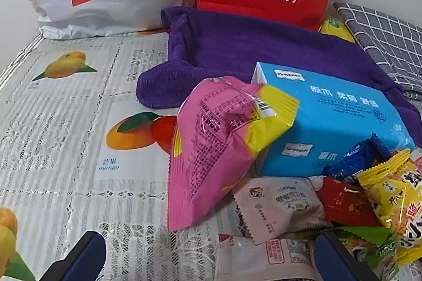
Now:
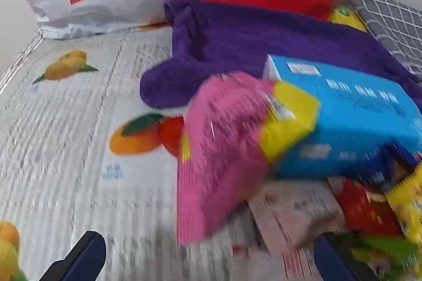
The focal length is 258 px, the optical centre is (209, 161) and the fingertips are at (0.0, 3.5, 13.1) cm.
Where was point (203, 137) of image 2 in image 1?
[194, 133]
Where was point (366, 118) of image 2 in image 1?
[346, 120]
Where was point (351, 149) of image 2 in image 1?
[332, 149]
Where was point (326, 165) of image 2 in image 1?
[308, 162]
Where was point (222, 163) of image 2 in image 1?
[211, 157]
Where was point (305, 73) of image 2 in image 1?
[290, 78]
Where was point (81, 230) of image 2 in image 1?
[78, 219]
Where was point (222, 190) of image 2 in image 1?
[210, 182]
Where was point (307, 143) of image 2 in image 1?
[290, 142]
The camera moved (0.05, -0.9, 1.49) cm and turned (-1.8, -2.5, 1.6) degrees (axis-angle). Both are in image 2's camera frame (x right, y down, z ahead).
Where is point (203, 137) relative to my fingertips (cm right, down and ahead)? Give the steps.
Match in image 1: (194, 133)
Lens distortion: small
With the camera's turn undone = (194, 133) rotated by (1.8, 2.5, -1.6) degrees = (204, 125)
Shift in y = 125 − 137 = -12 px
Pixels from centre = 125 − 161 = -36 px
Depth = (focal length × move down − pixels from centre × move ahead) ÷ shift = (258 × (-0.9) − (-36) × 1.49) ÷ (-12) = (-232.2 − (-53.64)) ÷ (-12) = -178.56 ÷ (-12) = 14.9 cm
Right of the camera = (x − centre x) × depth ÷ focal length = (203 − 209) × 14.9 ÷ 258 = -0.3 cm
Down from the camera = (y − centre y) × depth ÷ focal length = (137 − 161) × 14.9 ÷ 258 = -1.4 cm
From the fingertips = (right, down, depth) − fingertips = (-0.3, -1.4, 14.9) − (0.0, 3.5, 13.1) = (-0.3, -4.9, 1.8) cm
Between the fingers? no
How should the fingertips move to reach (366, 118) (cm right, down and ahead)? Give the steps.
Match in image 1: (346, 120)
Lens distortion: too large to triangulate
Depth ≈ 16.0 cm
Right of the camera ≈ 11.4 cm
Down from the camera ≈ -3.2 cm
From the fingertips = (right, down, depth) − fingertips = (11.4, -3.2, 16.0) − (0.0, 3.5, 13.1) = (11.4, -6.7, 2.9) cm
Between the fingers? no
